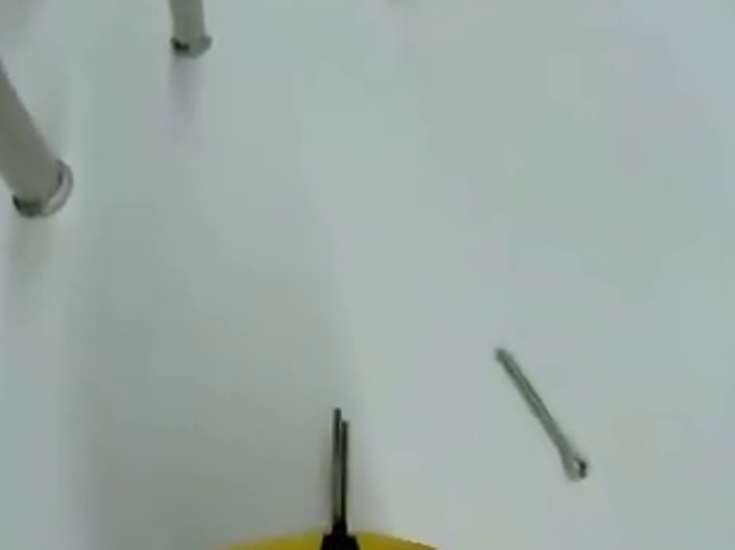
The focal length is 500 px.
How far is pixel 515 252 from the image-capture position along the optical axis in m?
0.181

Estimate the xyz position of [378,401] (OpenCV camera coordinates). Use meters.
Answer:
(0.004, 0.039, 0.151)

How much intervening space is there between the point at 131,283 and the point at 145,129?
66 mm

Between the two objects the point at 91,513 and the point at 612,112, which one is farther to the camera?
the point at 612,112

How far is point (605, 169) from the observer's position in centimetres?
20.9

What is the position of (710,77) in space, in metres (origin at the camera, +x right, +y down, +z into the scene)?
(0.242, -0.143, 0.273)

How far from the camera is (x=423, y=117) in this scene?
200mm

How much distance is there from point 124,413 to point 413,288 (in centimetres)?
10.2

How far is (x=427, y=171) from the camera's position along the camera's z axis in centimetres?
18.9

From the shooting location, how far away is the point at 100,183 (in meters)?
0.165

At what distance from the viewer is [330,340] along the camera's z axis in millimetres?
157

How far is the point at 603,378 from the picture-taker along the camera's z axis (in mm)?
168

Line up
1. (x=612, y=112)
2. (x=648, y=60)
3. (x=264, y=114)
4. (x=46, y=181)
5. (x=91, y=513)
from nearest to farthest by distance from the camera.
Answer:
1. (x=91, y=513)
2. (x=46, y=181)
3. (x=264, y=114)
4. (x=612, y=112)
5. (x=648, y=60)

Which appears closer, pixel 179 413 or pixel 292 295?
pixel 179 413

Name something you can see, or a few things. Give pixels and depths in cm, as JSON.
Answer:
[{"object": "cotter pin", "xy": [335, 470], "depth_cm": 14.1}, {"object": "table", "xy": [660, 91], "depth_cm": 24.7}]

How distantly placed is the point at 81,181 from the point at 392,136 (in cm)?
12.1

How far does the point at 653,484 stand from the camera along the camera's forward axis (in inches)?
6.09

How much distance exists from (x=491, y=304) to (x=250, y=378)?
0.085 meters
